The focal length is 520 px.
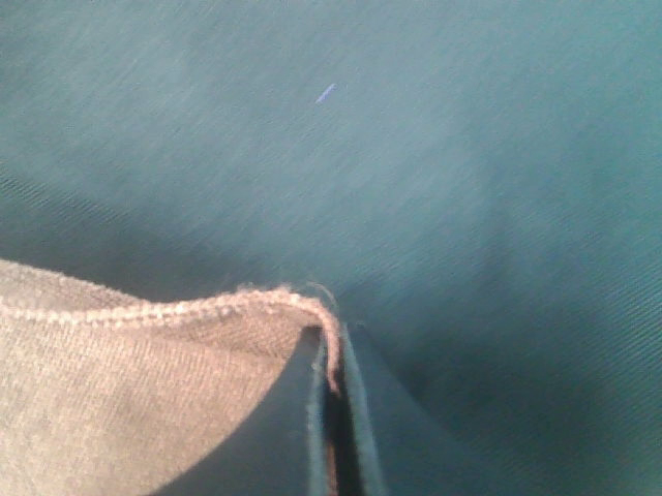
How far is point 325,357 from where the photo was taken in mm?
100

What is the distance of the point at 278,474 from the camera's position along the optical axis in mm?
63

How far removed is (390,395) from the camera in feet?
0.28

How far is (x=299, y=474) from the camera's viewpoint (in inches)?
2.49

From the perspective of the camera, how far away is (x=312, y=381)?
0.295ft

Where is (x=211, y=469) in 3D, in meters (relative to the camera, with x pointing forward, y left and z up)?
(0.065, 0.015, -0.030)

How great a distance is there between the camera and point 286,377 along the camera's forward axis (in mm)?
92

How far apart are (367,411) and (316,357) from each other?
0.02 m

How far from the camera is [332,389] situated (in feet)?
0.31

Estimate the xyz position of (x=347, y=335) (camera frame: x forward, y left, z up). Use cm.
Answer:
(10.9, -0.3, -2.2)

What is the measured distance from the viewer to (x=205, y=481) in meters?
0.06

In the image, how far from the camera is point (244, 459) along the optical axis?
0.07 m

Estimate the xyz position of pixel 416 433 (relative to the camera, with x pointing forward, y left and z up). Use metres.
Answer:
(0.075, -0.012, -0.029)
